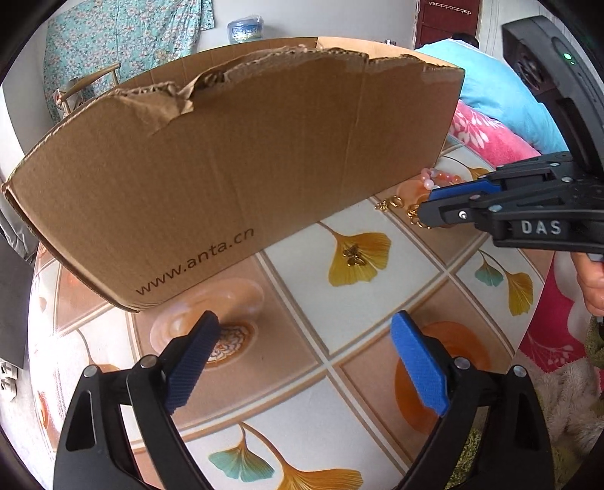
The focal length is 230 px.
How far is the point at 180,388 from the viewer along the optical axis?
6.3 centimetres

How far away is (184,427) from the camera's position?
71mm

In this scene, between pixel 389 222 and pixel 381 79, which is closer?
pixel 381 79

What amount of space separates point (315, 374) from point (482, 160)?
0.899ft

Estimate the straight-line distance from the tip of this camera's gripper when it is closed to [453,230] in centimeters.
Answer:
11.5

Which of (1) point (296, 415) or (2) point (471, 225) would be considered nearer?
(1) point (296, 415)

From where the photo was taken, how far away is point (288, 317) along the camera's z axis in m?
0.104

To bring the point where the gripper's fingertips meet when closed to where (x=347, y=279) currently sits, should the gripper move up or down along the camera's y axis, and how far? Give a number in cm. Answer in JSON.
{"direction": "up", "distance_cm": 2.2}

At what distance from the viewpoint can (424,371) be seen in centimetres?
6.8

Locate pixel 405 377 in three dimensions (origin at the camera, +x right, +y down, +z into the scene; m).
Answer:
(0.046, 0.055, 0.085)

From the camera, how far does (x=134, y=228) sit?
0.223 feet

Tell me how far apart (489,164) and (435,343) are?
0.241 m

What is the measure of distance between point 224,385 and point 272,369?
2.3cm

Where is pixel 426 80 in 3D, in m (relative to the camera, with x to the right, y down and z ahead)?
(0.069, -0.096, 0.088)

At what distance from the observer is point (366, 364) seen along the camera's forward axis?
9.0 centimetres

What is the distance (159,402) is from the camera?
47 mm

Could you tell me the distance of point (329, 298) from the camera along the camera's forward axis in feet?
0.358

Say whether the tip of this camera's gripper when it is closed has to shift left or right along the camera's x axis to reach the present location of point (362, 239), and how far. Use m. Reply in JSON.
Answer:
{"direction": "right", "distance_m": 0.035}

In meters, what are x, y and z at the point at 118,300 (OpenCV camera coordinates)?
(-0.088, 0.022, 0.085)

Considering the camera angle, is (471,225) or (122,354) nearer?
(122,354)

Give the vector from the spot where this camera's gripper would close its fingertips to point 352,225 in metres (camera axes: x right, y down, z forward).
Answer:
(0.030, -0.052, 0.005)

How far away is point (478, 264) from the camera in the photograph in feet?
0.385

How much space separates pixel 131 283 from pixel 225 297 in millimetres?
47

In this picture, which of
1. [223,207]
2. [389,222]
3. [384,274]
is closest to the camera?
[223,207]

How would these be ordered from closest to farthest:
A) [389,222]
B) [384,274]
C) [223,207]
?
[223,207] → [384,274] → [389,222]

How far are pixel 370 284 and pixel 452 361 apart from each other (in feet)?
0.189

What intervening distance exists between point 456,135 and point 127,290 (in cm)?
39.1
